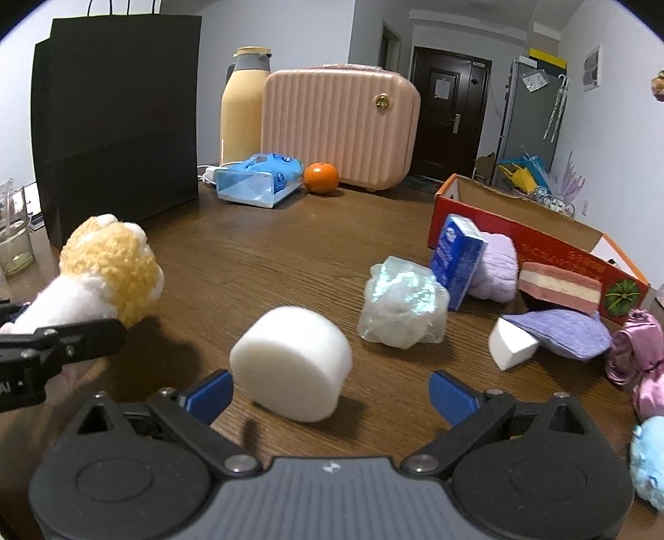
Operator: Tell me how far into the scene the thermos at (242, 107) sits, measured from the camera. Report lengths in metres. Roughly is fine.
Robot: Around 0.56 meters.
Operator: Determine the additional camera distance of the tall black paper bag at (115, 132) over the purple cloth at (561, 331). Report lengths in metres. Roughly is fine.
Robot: Around 0.09 meters.
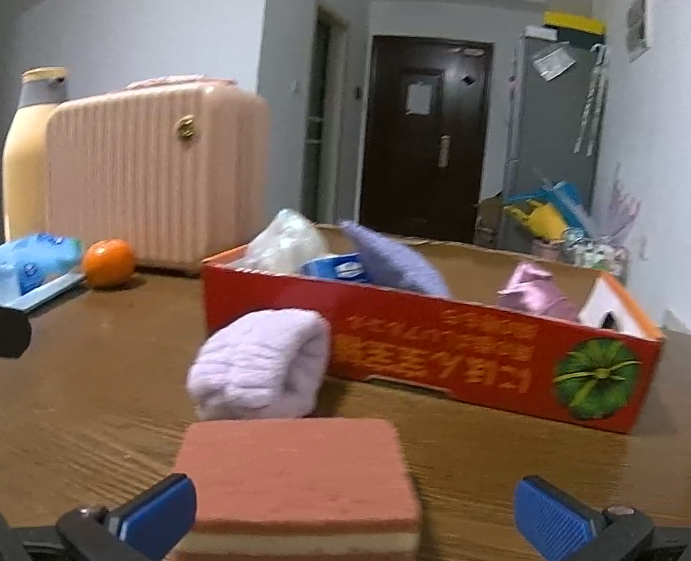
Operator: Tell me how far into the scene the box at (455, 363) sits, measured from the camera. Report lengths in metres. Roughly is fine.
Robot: Around 0.31 meters.
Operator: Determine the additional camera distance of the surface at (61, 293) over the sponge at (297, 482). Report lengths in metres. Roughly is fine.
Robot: Around 0.32 meters.
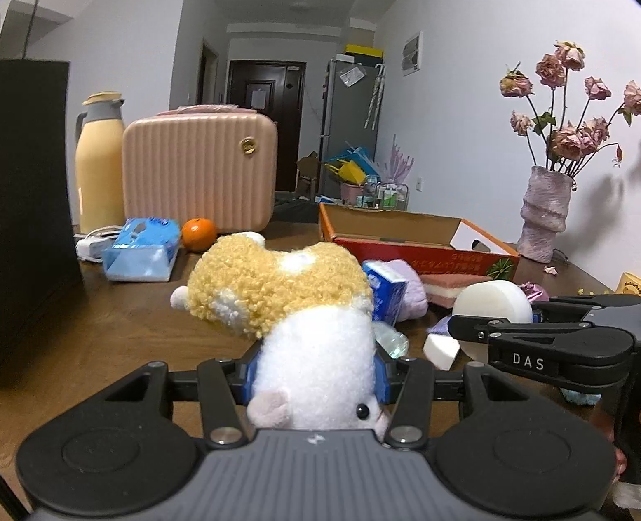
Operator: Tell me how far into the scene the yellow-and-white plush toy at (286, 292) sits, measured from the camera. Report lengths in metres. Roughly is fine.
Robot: Around 0.13 meters.
